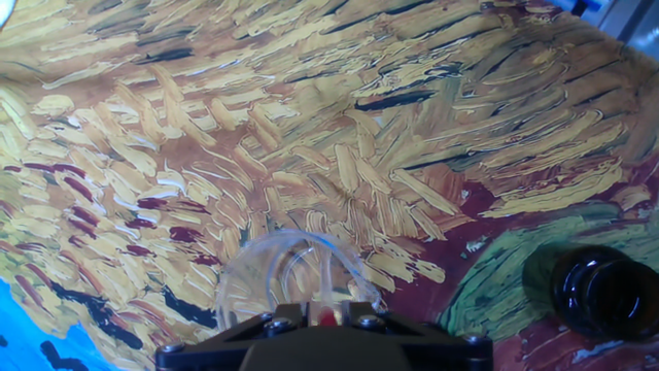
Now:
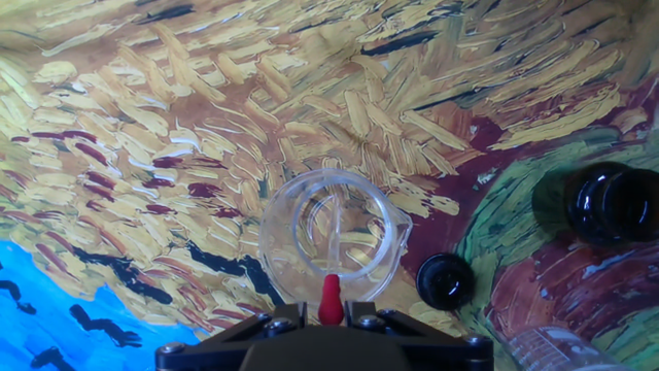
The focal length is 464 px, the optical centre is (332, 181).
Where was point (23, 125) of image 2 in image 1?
[16, 155]
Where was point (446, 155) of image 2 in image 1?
[435, 218]
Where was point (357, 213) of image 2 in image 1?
[338, 272]
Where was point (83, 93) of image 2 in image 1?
[78, 128]
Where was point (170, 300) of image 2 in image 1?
[140, 345]
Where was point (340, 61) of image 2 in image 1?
[332, 114]
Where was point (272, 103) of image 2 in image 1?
[261, 151]
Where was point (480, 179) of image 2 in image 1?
[469, 247]
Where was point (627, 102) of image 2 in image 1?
[629, 178]
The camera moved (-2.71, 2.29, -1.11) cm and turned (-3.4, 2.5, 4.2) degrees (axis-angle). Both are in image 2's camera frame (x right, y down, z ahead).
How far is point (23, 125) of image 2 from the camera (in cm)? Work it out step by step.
Match in image 1: (16, 155)
Lens distortion: small
Corrected for the turn = (16, 155) rotated by (3.4, -2.5, -4.2) degrees = (-18, 151)
Parallax in x = -18 - 23 = -41 px
Pixels from centre = -18 - 332 = -350 px
Depth = (focal length * move right - pixels from centre * move ahead) / parallax = (464 * (-2.71) - (-350) * (-1.11)) / (-41) = (-1257.44 - 388.5) / (-41) = -1645.94 / (-41) = 40.1 cm
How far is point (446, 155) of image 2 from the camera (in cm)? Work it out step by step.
Match in image 1: (435, 218)
Lens distortion: small
Corrected for the turn = (435, 218) rotated by (3.4, -2.5, -4.2) degrees = (415, 183)
Parallax in x = 415 - 446 = -31 px
Pixels from centre = 415 - 332 = 83 px
Depth = (focal length * move right - pixels from centre * move ahead) / parallax = (464 * (-2.71) - 83 * (-1.11)) / (-31) = (-1257.44 - (-92.13)) / (-31) = -1165.31 / (-31) = 37.6 cm
